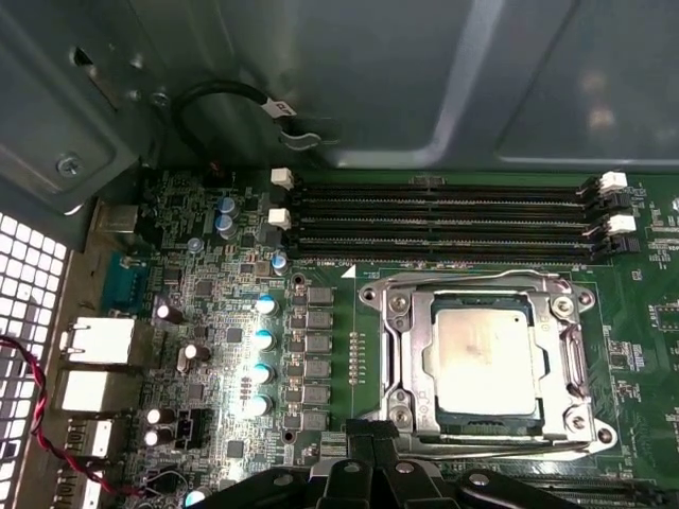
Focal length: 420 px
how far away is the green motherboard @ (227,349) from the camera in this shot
18.3 centimeters
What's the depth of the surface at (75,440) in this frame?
15.9 centimeters
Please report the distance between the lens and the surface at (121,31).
13.2 centimeters
